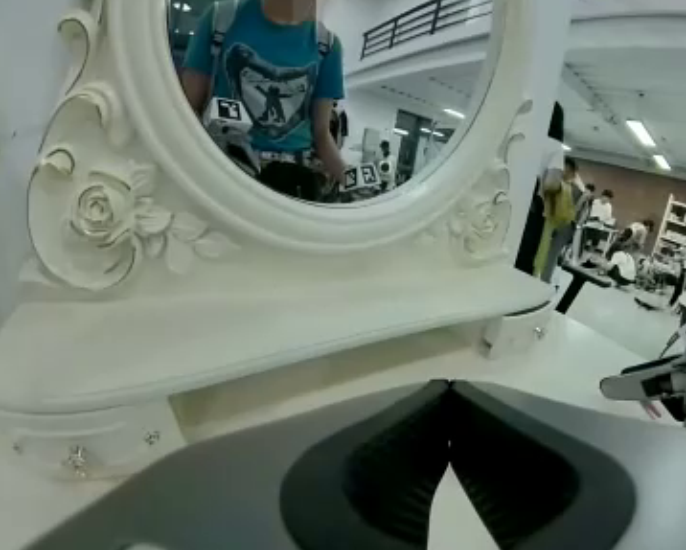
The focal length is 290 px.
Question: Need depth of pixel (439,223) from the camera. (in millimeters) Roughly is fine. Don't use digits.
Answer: Four hundred fifteen millimetres

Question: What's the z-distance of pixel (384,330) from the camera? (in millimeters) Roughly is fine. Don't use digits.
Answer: Three hundred seven millimetres

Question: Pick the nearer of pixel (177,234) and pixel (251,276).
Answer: Pixel (177,234)

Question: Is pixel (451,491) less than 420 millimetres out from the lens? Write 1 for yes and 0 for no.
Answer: 1

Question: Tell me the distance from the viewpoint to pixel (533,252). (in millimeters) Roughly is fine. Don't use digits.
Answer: One thousand one hundred seventy millimetres

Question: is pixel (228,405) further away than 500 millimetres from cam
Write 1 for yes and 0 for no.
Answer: 0

